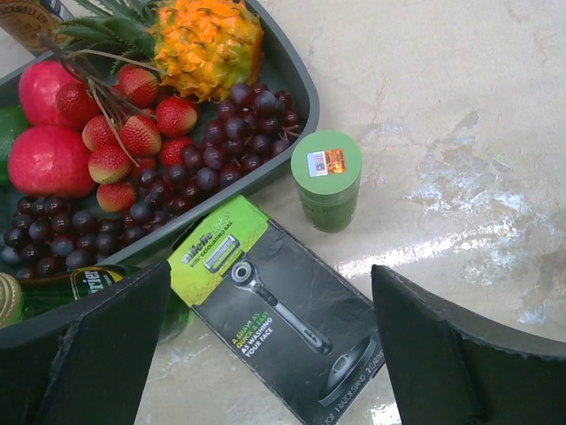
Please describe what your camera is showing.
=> My camera is looking down at a pale, worn surface with a tray of colorful fruit at the upper left and several packaged items beside it, with dark gripper fingers at the bottom.
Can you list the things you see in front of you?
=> I see a dark tray of fruit, a green cylindrical container, a black and green box, and a green bottle lying on its side.
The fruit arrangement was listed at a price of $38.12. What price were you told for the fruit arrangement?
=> The fruit arrangement was listed at $38.12.
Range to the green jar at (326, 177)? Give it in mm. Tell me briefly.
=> The green jar at (326, 177) sits 235 mm from the camera.
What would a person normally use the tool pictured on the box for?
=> It is normally used for shaving hair.
